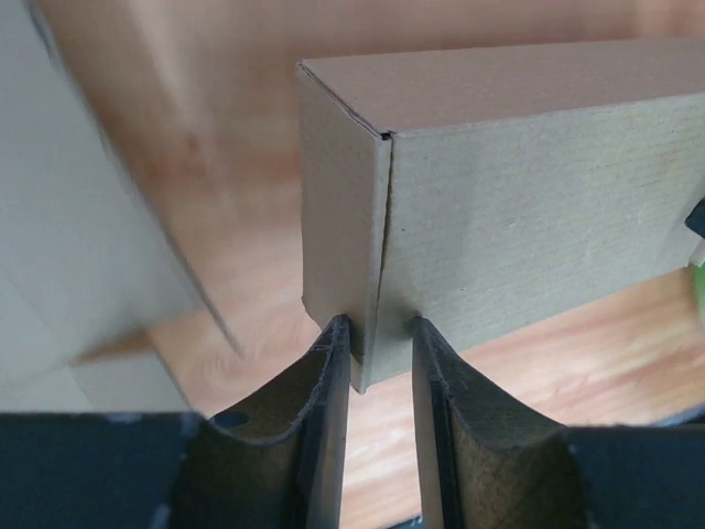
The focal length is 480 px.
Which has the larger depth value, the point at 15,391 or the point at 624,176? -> point at 15,391
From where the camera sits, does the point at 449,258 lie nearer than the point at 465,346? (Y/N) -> Y
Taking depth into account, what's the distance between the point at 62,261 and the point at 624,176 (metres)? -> 0.219
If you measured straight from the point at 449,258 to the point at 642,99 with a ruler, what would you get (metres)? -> 0.071
